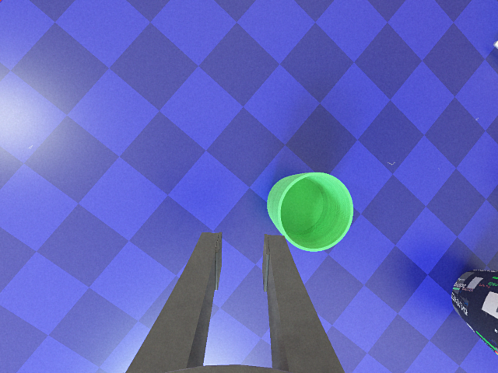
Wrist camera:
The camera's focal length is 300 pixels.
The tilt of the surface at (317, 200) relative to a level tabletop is 0°.
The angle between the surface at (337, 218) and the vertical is 4°.
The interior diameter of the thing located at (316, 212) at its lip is 1.8 inches.
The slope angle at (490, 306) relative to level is 78°.
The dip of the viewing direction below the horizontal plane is 79°.
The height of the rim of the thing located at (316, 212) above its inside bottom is 1.4 inches.
